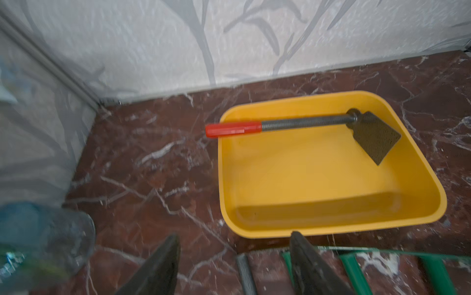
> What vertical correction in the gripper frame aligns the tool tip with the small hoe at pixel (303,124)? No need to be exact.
Down by 3 centimeters.
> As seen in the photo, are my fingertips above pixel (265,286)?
Yes.
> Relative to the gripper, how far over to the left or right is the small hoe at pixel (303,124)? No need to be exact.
Right by 15 centimeters.
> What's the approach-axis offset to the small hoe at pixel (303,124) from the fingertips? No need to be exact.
Around 27 centimeters.
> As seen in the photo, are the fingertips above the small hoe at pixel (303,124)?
No.
